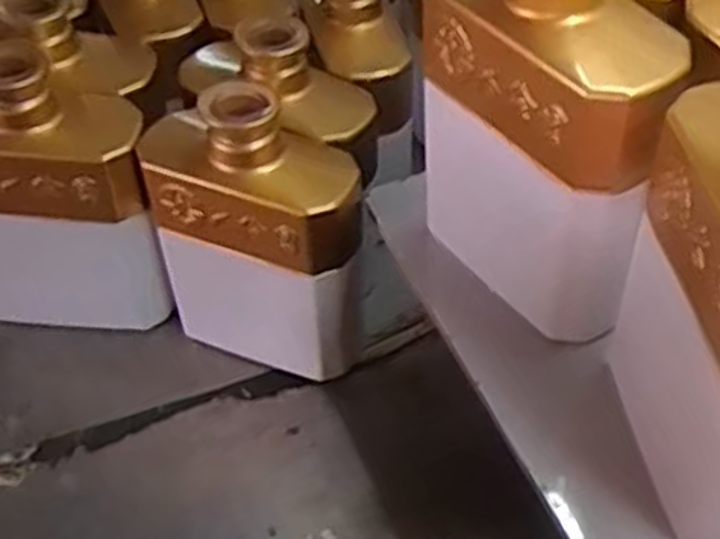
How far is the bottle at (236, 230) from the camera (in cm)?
48.0
